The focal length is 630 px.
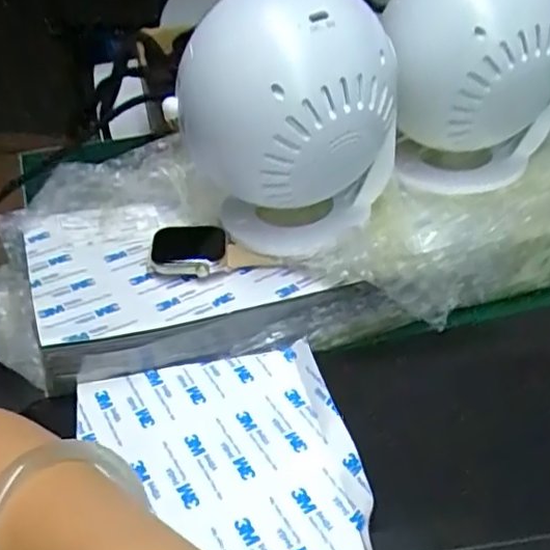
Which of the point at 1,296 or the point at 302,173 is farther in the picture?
the point at 1,296

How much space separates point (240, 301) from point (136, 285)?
0.188ft

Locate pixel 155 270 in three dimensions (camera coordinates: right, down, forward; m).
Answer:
(-0.065, -0.002, 0.337)

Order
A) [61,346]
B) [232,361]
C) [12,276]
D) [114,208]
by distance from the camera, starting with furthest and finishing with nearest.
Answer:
[114,208], [12,276], [232,361], [61,346]

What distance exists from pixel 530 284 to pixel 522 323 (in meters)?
0.024

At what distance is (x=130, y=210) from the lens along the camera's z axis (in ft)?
1.282

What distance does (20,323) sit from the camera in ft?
1.090

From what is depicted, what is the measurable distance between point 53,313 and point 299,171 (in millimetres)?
141

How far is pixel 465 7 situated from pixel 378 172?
0.288ft

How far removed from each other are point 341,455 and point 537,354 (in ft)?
0.577

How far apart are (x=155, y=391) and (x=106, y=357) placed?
2.9 centimetres

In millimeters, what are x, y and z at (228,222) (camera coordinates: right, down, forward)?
(-27, -30, 368)

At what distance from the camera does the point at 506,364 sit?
0.385 meters

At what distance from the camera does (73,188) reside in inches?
15.42

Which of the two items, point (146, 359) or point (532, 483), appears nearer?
point (146, 359)

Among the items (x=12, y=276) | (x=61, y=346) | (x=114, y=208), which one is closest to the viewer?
(x=61, y=346)

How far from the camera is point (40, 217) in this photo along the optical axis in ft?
1.238

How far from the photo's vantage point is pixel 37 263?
34.7 cm

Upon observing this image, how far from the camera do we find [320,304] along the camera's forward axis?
334 mm

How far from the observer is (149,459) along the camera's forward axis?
0.890 feet

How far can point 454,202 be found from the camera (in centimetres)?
39.1

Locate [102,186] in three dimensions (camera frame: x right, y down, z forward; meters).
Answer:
(-0.107, -0.054, 0.391)
